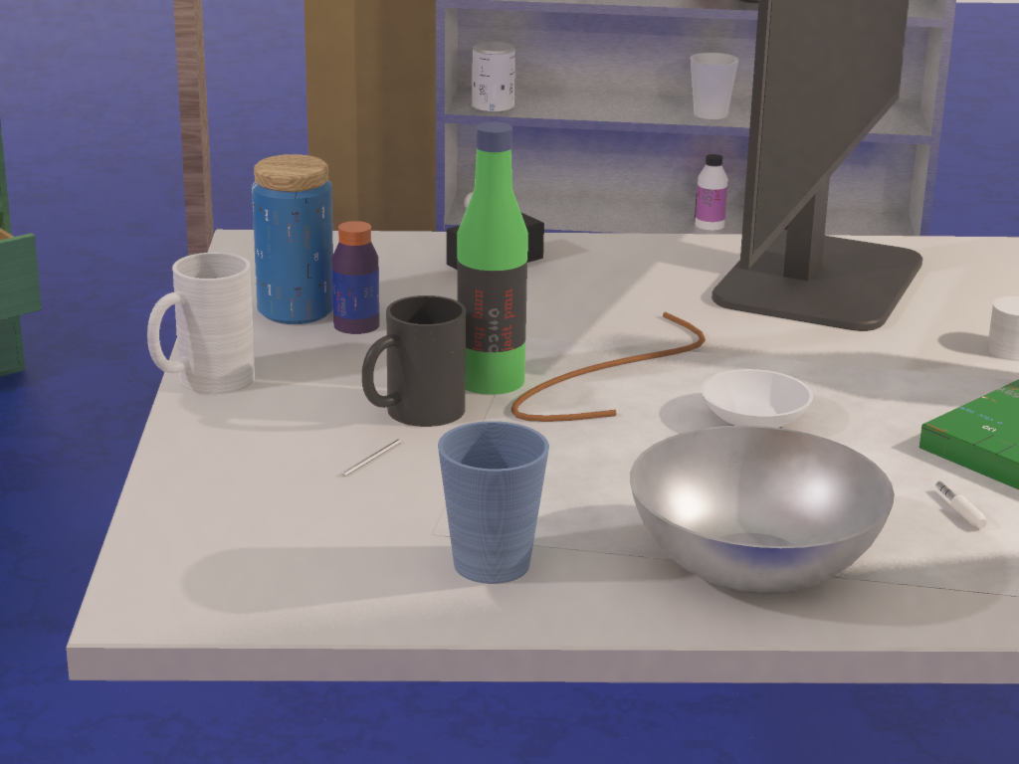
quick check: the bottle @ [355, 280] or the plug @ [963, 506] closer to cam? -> the plug
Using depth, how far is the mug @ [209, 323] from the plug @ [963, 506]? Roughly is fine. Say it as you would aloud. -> sixty-four centimetres
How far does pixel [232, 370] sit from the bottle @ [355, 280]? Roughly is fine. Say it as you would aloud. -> seventeen centimetres
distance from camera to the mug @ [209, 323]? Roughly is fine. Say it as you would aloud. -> one hundred sixty centimetres
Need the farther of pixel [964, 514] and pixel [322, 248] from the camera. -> pixel [322, 248]
